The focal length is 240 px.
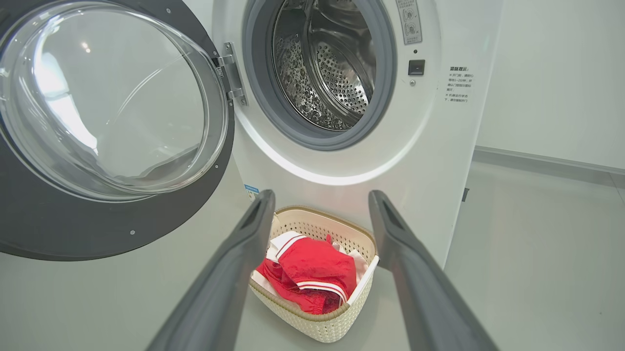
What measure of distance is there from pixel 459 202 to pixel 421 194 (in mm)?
63

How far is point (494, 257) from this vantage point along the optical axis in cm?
60.3

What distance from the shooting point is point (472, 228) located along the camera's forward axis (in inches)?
27.29

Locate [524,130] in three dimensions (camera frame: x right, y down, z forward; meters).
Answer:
(0.727, -0.218, 0.799)

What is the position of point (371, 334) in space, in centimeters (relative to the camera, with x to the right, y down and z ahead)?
(12.4, 29.3, 49.3)

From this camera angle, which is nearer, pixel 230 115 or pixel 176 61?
pixel 176 61

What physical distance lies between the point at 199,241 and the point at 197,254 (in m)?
0.062

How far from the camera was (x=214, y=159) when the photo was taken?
507 mm

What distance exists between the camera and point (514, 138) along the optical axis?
0.828 meters

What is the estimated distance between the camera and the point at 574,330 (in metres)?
0.435

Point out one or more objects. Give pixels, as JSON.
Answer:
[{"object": "drum", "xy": [326, 64]}, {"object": "grey ring", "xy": [276, 119]}]

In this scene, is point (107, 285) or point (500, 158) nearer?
point (107, 285)

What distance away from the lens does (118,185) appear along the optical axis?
36.2 cm

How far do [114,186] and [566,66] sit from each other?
3.720 feet

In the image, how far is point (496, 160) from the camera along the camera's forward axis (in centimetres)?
92.2

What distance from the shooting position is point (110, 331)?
550mm

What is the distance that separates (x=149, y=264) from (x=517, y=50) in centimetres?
129.5
